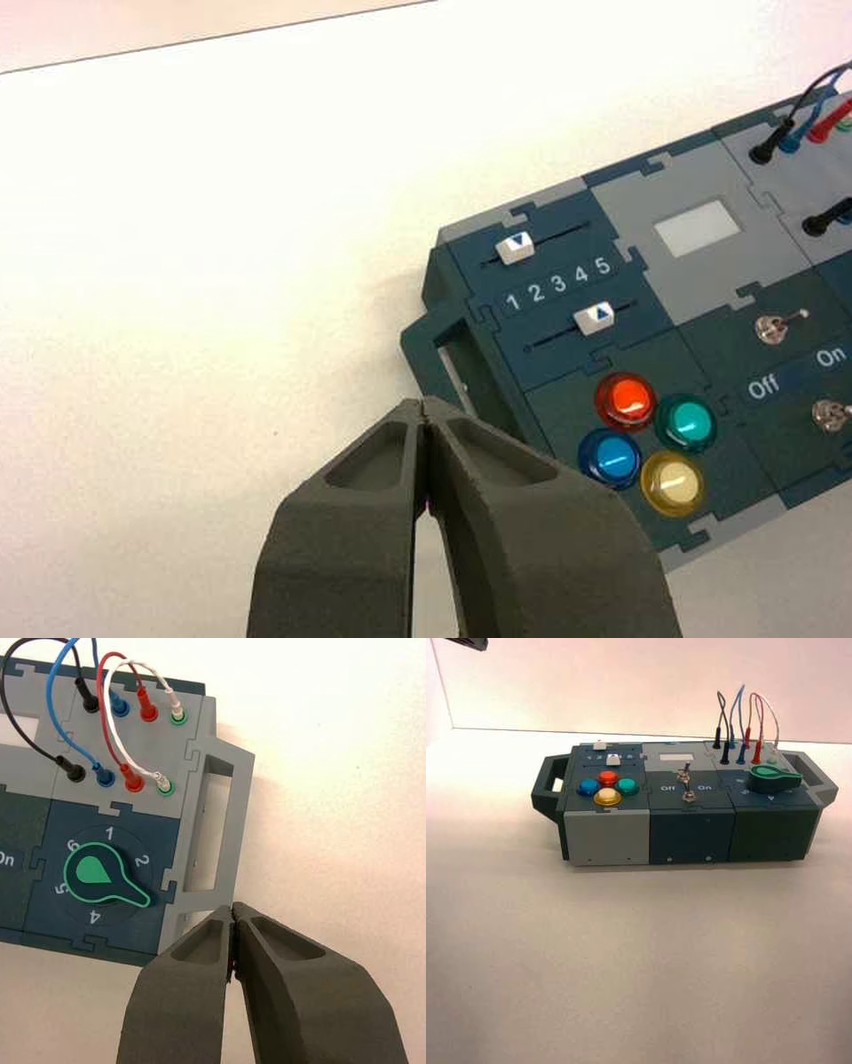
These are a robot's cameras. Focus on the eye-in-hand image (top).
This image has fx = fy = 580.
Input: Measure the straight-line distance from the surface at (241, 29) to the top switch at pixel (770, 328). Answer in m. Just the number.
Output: 0.45
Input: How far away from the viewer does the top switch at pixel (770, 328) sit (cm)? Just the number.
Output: 34
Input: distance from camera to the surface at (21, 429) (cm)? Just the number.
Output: 35
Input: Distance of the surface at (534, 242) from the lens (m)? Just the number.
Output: 0.35
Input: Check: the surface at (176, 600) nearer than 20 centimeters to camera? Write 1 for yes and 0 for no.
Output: 0
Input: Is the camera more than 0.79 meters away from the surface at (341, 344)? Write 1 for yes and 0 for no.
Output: 0
